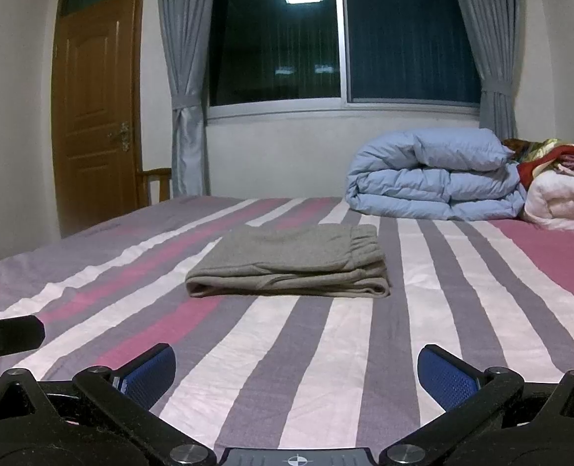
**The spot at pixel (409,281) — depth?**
Roughly 541 millimeters.

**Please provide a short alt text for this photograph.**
A folded greyish-brown cloth lies on a striped bed, with a gripper in the foreground.

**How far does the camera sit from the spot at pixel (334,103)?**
Roughly 1924 millimeters.

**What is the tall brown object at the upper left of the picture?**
A wooden door

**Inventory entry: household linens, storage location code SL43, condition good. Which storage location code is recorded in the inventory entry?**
SL43

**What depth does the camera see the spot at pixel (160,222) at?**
Roughly 1127 millimeters.

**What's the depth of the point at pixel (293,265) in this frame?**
Roughly 516 millimeters.

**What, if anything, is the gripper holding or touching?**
Nothing visible

